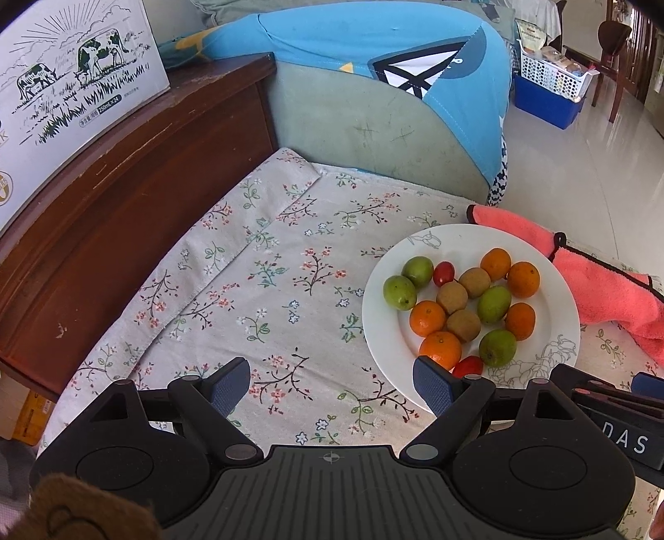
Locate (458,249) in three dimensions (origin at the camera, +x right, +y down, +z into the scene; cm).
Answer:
(12.9, -3.8, 29.9)

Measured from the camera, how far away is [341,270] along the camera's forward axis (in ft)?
1.027

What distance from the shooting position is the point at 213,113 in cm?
30.1

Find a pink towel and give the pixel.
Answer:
(602, 283)

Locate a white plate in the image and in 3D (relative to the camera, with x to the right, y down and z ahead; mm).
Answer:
(560,291), at (221, 4, 241)

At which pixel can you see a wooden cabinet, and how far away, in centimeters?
(104, 216), 22.6 centimeters

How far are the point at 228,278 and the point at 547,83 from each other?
68.35 inches

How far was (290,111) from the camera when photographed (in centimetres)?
39.1

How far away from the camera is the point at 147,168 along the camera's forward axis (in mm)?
253

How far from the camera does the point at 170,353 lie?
27.6cm

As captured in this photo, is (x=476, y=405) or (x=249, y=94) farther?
(x=249, y=94)

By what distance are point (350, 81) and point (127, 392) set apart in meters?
0.381

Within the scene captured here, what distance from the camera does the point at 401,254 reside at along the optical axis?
0.301m

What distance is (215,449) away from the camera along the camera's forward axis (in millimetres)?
60

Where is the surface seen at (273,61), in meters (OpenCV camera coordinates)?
(-0.080, -0.303, 0.331)

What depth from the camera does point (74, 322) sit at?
222 mm

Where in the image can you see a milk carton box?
(62, 92)

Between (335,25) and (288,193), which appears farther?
(288,193)

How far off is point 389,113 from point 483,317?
26.2 cm

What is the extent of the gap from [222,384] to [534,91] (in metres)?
1.840
